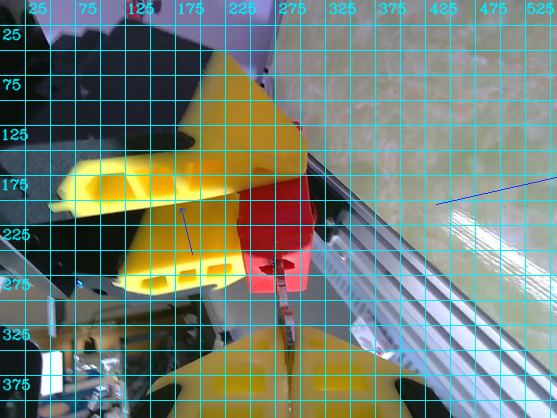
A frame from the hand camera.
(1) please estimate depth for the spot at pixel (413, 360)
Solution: The camera is 38.0 cm from the spot at pixel (413, 360).
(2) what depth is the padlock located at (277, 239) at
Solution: Roughly 8.9 cm from the viewpoint.
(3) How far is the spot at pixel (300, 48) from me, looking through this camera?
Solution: I'd estimate 55.0 cm.
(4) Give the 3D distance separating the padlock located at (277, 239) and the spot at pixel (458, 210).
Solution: It comes to 29.9 cm.
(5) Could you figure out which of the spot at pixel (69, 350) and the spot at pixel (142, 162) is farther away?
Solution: My answer is the spot at pixel (69, 350).
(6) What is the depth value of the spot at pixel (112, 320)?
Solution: The depth is 335.6 cm.
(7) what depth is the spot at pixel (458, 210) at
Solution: 33.1 cm.
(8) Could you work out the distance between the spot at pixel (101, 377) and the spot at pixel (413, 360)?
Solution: Somewhere around 345.2 cm.
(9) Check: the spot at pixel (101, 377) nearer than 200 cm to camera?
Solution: no
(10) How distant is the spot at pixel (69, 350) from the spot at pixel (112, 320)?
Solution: They're about 43.5 cm apart.
